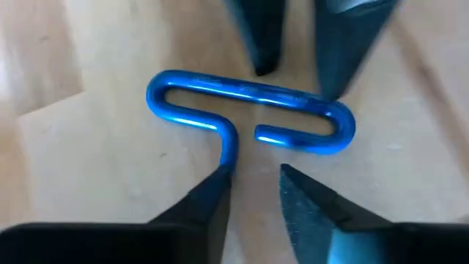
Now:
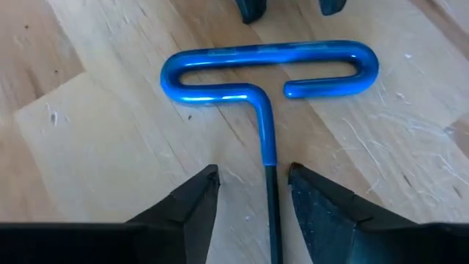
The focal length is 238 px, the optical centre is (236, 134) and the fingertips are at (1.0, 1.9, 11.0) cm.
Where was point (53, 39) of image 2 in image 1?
[66, 55]
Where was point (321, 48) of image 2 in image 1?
[301, 100]
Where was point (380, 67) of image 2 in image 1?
[356, 134]
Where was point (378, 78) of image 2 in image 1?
[351, 145]
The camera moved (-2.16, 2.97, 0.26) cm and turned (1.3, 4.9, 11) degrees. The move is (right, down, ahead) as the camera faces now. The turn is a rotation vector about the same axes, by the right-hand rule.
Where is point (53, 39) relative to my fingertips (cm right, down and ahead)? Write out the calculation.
Same point in image 1: (66, 55)
Lens distortion: small
With the camera's turn undone = (66, 55) rotated by (-1.3, -4.9, -11) degrees = (22, 94)
Parallax in y = 94 - 39 = 55 px
Pixels from centre = 94 - 134 = -40 px
Depth = (focal length * move down - pixels from centre * move ahead) / parallax = (238 * 2.97 - (-40) * 0.26) / 55 = (706.86 - (-10.4)) / 55 = 717.26 / 55 = 13.0 cm
Right of the camera = (x - centre x) * depth / focal length = (53 - 236) * 13.0 / 238 = -10.0 cm
Down from the camera = (y - centre y) * depth / focal length = (39 - 134) * 13.0 / 238 = -5.2 cm
Offset = (right, down, depth) - fingertips = (-10.0, -5.2, 13.0) - (1.0, 1.9, 11.0) = (-11.0, -7.1, 2.0) cm
Is that point where the fingertips would close? no
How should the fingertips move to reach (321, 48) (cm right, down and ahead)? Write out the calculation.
Same point in image 1: (301, 100)
Lens distortion: small
With the camera's turn undone = (301, 100) rotated by (-1.3, -4.9, -11) degrees = (273, 96)
Parallax in x = 273 - 321 = -48 px
Pixels from centre = 273 - 236 = 37 px
Depth = (focal length * move right - pixels from centre * move ahead) / parallax = (238 * (-2.16) - 37 * 0.26) / (-48) = (-514.08 - 9.62) / (-48) = -523.7 / (-48) = 10.9 cm
Right of the camera = (x - centre x) * depth / focal length = (321 - 236) * 10.9 / 238 = 3.9 cm
Down from the camera = (y - centre y) * depth / focal length = (48 - 134) * 10.9 / 238 = -3.9 cm
Offset = (right, down, depth) - fingertips = (3.9, -3.9, 10.9) - (1.0, 1.9, 11.0) = (2.9, -5.8, -0.1) cm
Is that point where the fingertips would close? no
